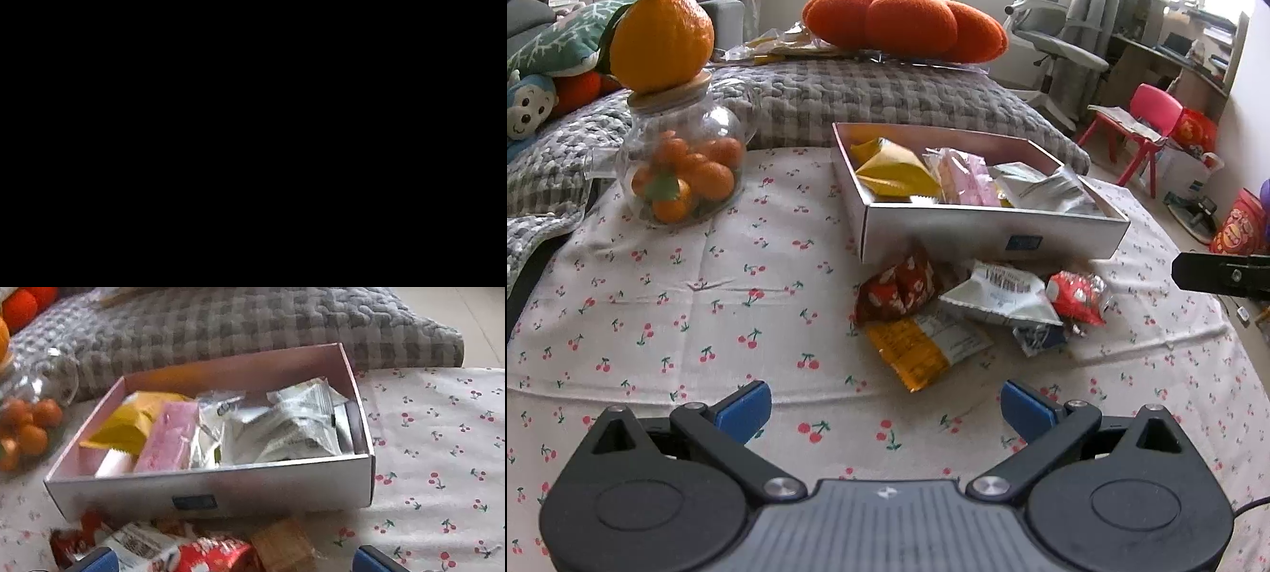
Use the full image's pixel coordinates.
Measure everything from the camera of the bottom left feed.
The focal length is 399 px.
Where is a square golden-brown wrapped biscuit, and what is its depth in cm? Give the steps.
Pixel: (284, 549)
Edges: (259, 561), (308, 539)
Span in pixels = √((308 − 259)² + (561 − 539)²) = 54 px
True span ≈ 3.5 cm
Distance = focal length × true span / span in pixels = 399 × 3.5 / 54 = 25.9 cm
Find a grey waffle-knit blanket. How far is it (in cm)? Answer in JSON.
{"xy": [236, 317], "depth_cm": 46.0}
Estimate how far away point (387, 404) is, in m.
0.37
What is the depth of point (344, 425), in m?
0.30
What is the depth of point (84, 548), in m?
0.29
